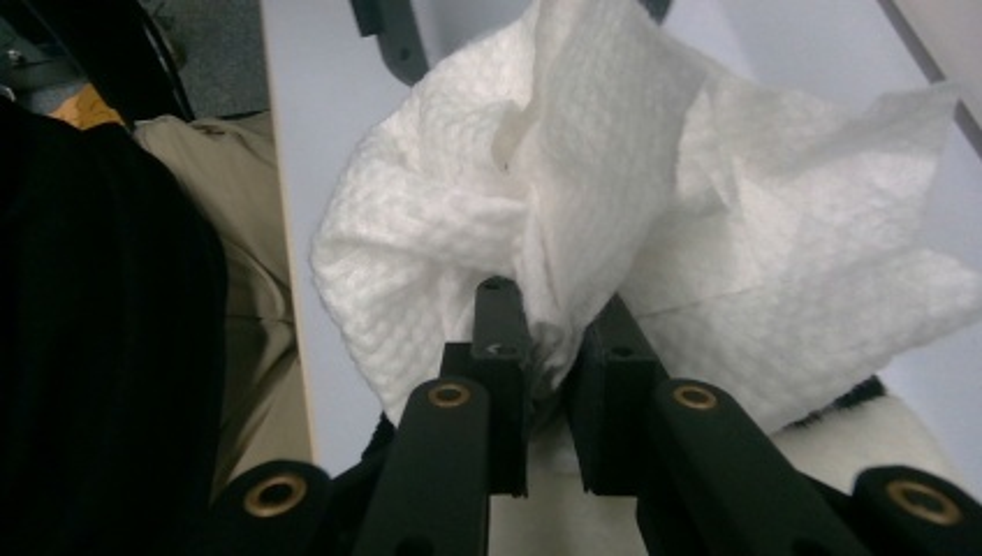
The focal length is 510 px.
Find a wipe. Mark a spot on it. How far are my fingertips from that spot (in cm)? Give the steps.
Where the fingertips would meet: at (530, 307), depth ≈ 11.2 cm
Wipe: at (475, 202), depth ≈ 10.3 cm
Ahead = object depth - fingertip depth = 10.3 - 11.2 = -0.9 cm
Right of the fingertips ≈ -1.2 cm
Down from the fingertips ≈ -2.2 cm
Distance = √(ahead² + right² + down²) = √((-0.9)² + (-1.2)² + (-2.2)²) = 2.7 cm
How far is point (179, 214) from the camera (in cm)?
32.6
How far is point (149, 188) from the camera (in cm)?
31.8
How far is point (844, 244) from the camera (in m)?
0.113
